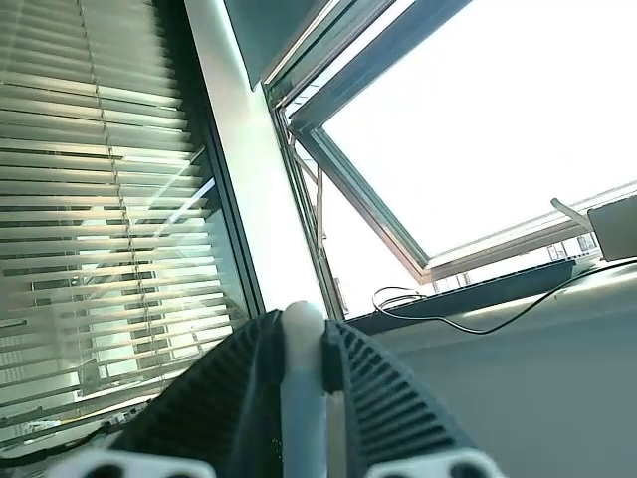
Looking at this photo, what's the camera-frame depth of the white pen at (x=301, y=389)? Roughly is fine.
0.12m.

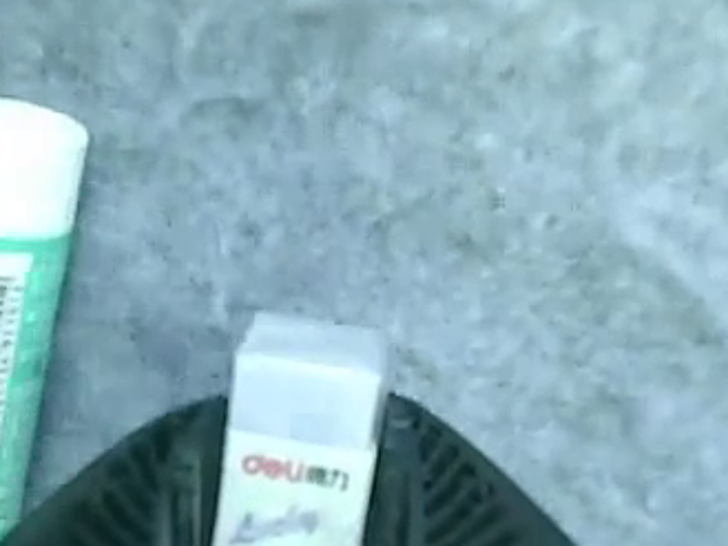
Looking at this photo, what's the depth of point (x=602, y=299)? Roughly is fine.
0.14m.

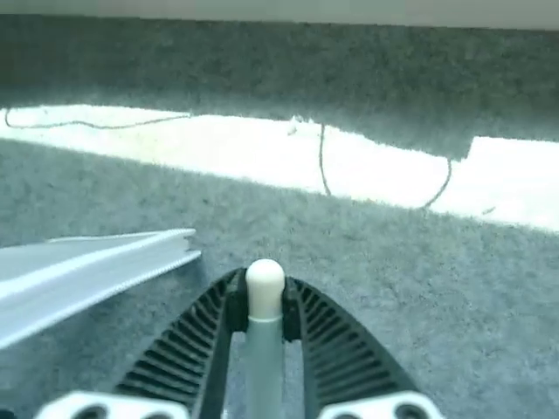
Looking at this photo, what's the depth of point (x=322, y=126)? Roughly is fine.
0.32m.

